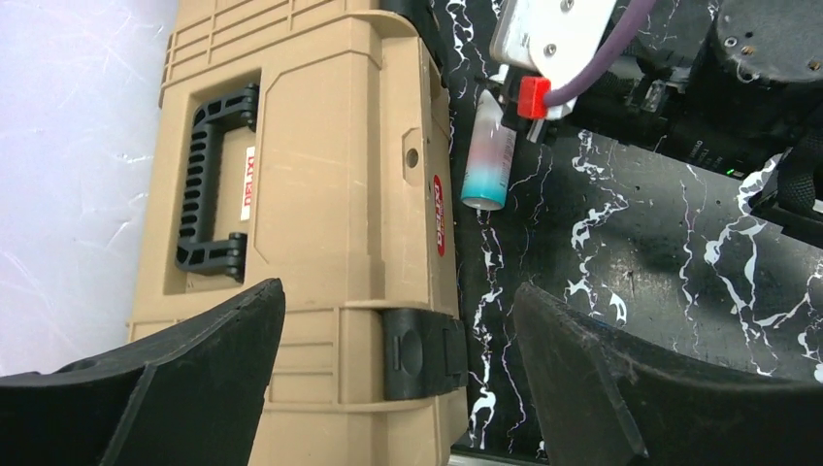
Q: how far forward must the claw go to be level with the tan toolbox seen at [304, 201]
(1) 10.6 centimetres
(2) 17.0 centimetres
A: 1
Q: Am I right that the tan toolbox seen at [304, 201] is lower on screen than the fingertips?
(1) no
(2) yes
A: 1
